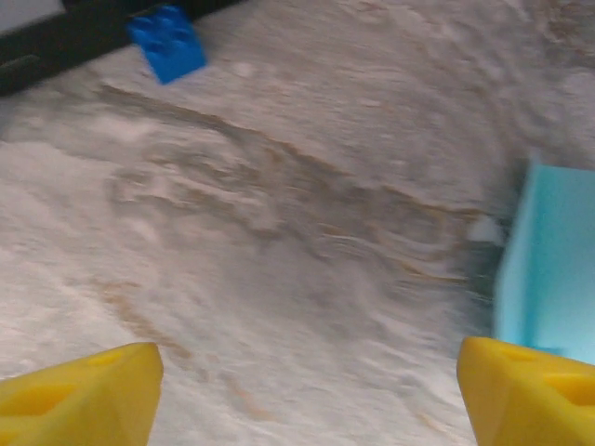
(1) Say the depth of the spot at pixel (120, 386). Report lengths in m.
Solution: 0.075 metres
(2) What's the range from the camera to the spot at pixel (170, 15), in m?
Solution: 0.209 metres
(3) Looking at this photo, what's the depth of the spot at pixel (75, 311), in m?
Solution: 0.201 metres
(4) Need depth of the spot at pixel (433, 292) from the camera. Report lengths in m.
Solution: 0.210 metres
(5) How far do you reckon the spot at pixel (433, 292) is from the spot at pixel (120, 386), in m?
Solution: 0.176 metres
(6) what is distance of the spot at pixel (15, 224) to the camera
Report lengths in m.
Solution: 0.207 metres
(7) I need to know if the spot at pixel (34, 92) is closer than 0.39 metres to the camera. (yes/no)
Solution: Yes
